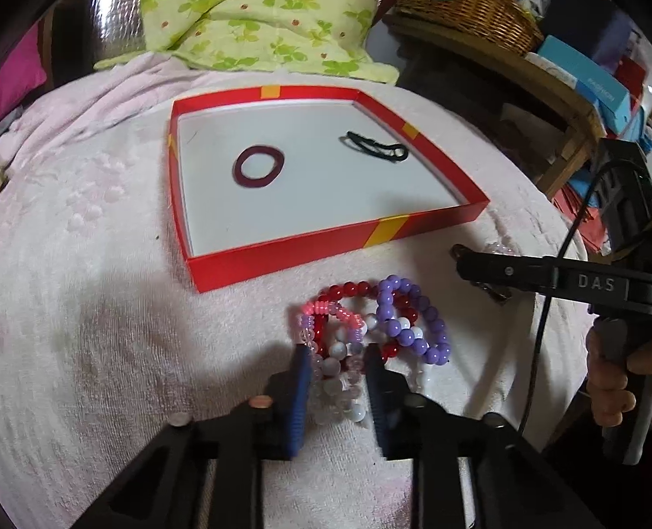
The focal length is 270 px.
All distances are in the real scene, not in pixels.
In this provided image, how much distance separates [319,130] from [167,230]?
0.640ft

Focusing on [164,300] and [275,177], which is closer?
[164,300]

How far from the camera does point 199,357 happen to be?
12.1cm

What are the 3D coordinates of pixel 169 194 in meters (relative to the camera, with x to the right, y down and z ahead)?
(-0.129, -0.060, 0.187)

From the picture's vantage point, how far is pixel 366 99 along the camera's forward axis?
33.4 cm

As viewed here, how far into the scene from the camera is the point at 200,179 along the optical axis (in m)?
0.193

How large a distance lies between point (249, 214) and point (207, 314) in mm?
77

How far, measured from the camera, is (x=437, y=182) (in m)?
0.263

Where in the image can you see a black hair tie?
(374,146)

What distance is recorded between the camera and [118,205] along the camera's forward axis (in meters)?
0.169

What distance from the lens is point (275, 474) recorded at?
0.094 m

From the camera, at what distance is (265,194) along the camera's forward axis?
19.3 cm

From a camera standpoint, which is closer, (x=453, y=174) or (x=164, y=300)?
(x=164, y=300)

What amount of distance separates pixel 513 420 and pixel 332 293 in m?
0.161

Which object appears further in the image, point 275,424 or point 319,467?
point 319,467

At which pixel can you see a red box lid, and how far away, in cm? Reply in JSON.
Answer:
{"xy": [290, 255], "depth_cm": 15.0}

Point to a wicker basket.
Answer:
(464, 12)

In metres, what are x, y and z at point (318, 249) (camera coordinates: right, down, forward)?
(-0.005, -0.009, 0.158)

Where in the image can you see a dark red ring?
(259, 166)

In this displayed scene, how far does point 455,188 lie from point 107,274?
0.323 m

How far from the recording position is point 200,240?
0.159 m
